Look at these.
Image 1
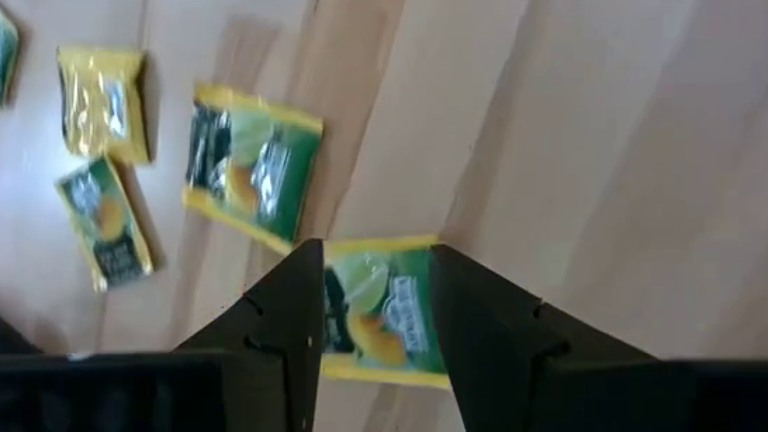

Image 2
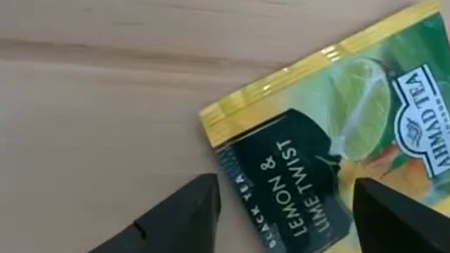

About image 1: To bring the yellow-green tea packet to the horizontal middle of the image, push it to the right.
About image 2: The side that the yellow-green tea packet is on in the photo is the right.
